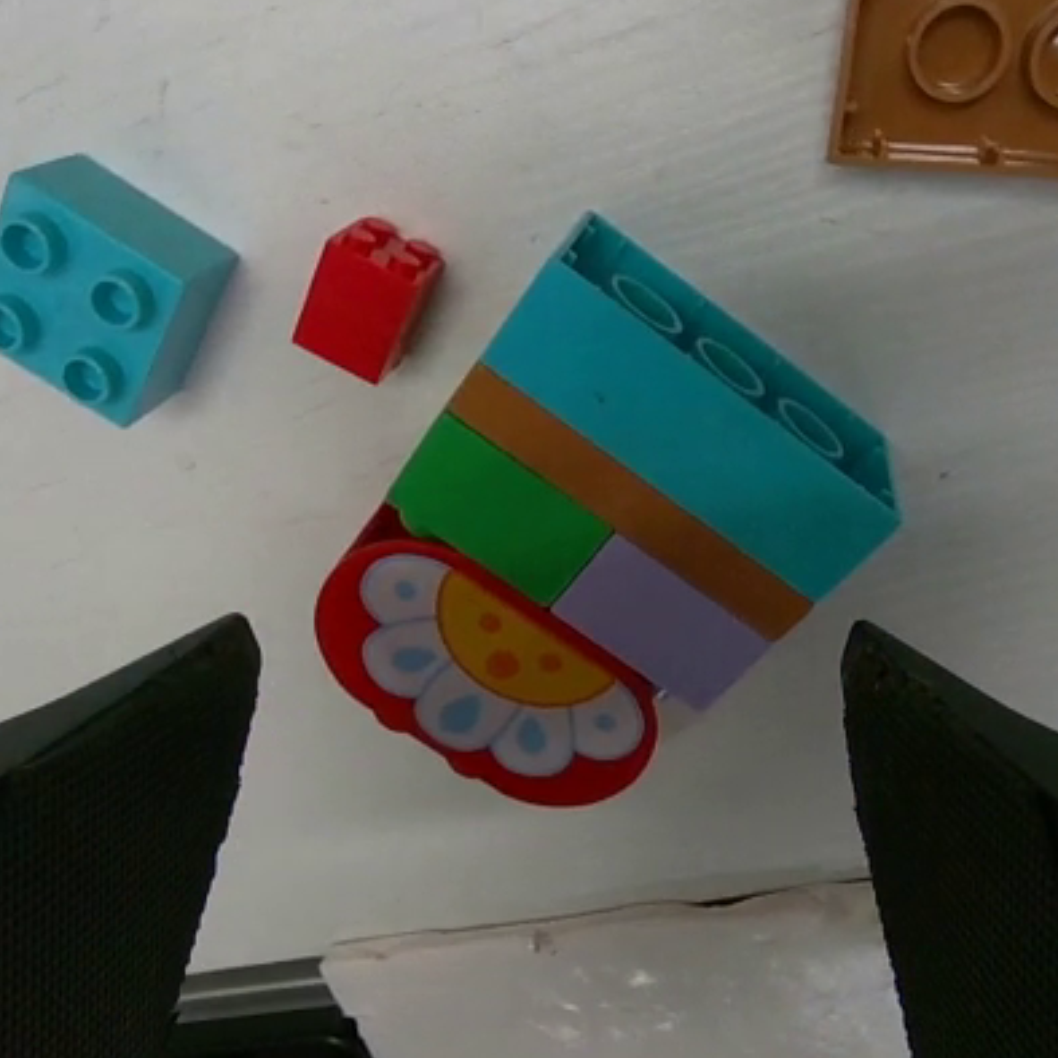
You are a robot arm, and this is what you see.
> If the robot exchanged the positions of the small red brick located at column 369, row 299 and the teal brick located at column 98, row 288, would the small red brick located at column 369, row 299 appear on the right or left of the teal brick located at column 98, row 288?
left
> As a shutter curtain closes across the frame starting from the right, which is hidden last, the small red brick located at column 369, row 299 or the teal brick located at column 98, row 288?
the teal brick
